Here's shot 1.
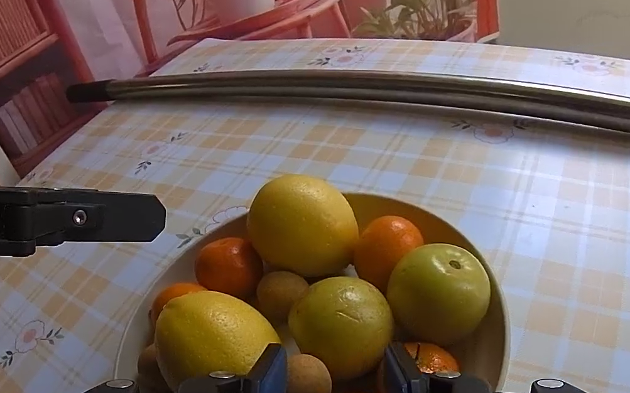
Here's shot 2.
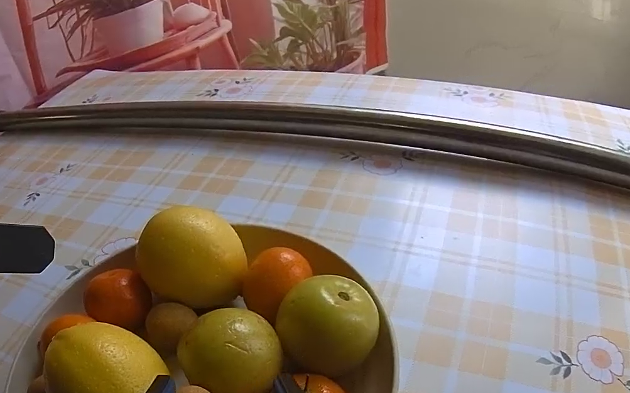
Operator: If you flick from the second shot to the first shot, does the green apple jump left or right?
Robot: right
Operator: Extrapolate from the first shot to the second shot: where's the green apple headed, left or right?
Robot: left
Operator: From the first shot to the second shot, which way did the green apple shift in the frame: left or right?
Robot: left
